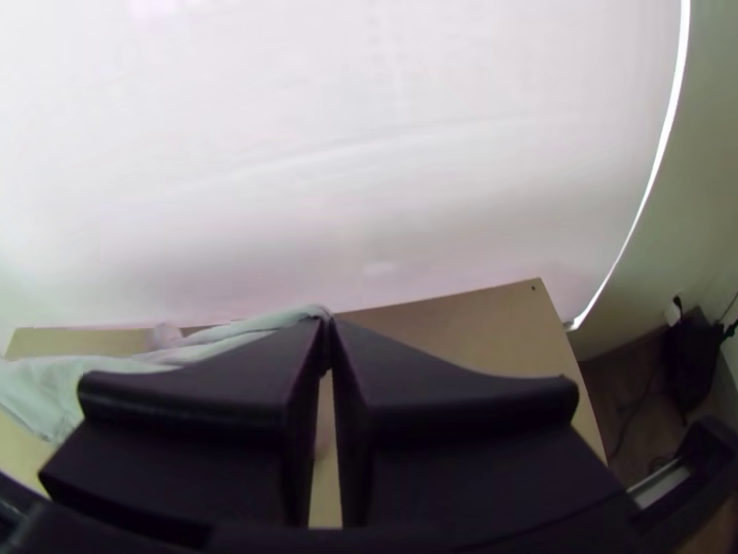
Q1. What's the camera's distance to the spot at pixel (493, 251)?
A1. 53.3 centimetres

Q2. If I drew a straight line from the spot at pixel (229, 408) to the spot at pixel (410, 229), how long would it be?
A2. 45.0 centimetres

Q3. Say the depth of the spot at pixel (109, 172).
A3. 34.2 centimetres

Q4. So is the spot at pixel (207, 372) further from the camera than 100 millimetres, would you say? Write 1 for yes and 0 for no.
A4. 0

